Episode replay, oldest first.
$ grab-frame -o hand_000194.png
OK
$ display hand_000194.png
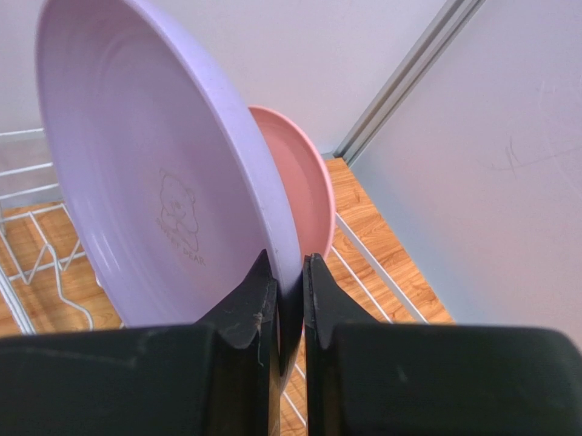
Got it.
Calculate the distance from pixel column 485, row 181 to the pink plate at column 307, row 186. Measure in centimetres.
31.9 cm

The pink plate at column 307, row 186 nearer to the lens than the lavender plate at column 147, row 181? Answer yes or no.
no

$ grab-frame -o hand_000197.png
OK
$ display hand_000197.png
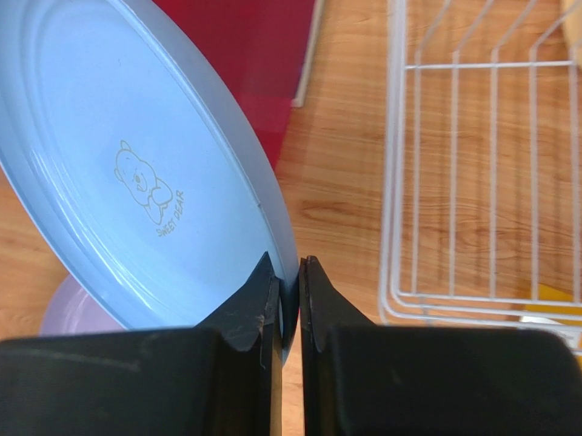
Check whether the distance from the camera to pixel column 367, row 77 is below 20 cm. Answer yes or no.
no

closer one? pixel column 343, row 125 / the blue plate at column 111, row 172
the blue plate at column 111, row 172

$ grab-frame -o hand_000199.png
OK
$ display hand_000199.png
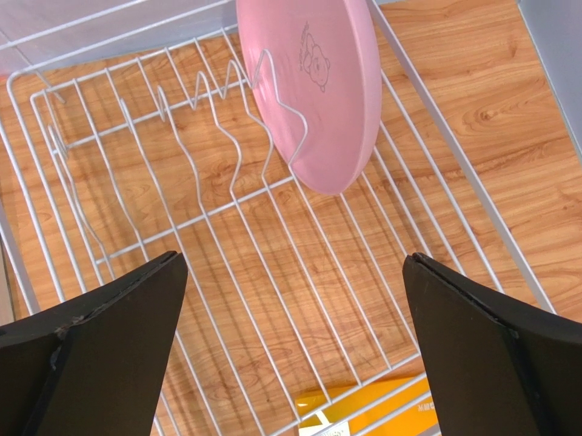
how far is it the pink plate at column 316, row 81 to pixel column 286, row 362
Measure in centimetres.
24.2 cm

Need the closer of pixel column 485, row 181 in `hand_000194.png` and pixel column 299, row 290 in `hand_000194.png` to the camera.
pixel column 299, row 290 in `hand_000194.png`

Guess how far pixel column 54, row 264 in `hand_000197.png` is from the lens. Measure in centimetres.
43.1 cm

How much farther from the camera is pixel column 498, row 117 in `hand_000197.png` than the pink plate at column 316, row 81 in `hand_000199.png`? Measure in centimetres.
5.1 cm

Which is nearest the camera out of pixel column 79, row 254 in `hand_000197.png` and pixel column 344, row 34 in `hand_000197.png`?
pixel column 79, row 254 in `hand_000197.png`

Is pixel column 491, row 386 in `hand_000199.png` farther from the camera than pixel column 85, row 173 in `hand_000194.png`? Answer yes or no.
no

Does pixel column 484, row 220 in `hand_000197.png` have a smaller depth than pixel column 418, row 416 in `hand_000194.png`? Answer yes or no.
no

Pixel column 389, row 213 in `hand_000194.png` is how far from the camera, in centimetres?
68.0 cm

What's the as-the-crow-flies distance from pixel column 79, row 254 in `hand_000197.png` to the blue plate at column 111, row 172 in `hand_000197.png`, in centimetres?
5.9 cm

